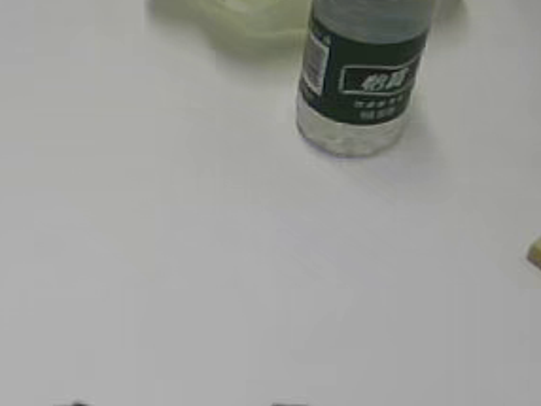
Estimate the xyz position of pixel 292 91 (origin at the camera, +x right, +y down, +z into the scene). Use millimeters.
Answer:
(12, -64, 539)

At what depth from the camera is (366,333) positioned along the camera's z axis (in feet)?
1.400

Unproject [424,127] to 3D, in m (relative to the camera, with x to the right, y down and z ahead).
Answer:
(0.083, -0.041, 0.526)

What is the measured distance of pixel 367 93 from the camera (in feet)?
1.543

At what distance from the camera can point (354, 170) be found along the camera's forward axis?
1.636ft

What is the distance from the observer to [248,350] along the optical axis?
16.32 inches

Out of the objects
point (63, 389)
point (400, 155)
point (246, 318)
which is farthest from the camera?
point (400, 155)

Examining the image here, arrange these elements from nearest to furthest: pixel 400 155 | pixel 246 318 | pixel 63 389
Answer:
pixel 63 389
pixel 246 318
pixel 400 155

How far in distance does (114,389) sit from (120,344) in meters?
0.023

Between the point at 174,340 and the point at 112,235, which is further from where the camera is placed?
the point at 112,235

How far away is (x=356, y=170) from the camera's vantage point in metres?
0.499

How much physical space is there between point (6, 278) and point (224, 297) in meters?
0.104

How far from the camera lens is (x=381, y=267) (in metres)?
0.454

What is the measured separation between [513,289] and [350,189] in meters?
0.093

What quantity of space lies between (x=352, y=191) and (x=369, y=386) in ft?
0.382

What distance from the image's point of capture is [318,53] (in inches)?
18.43

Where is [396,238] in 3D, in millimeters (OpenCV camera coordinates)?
(61, 18, 468)

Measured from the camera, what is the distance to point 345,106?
47.8 cm

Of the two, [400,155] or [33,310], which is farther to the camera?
[400,155]

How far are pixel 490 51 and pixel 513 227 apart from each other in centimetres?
14.0

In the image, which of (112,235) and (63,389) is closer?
(63,389)

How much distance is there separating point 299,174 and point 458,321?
113mm

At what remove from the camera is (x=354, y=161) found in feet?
1.650
